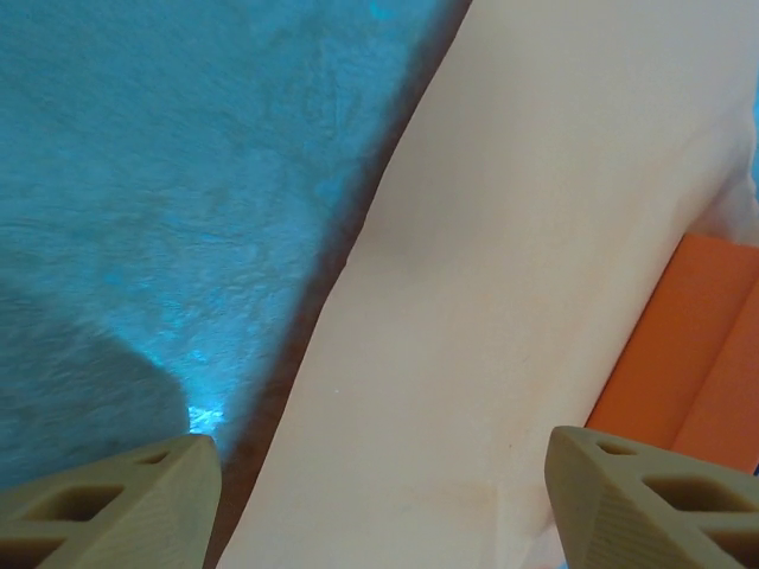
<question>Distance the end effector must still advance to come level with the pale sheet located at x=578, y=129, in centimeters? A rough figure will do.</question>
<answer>Along the gripper's pointing direction, the pale sheet located at x=578, y=129 lies ahead of the fingertips by 9 centimeters.</answer>
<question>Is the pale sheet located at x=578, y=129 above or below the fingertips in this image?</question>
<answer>In the image, the pale sheet located at x=578, y=129 is above the fingertips.</answer>
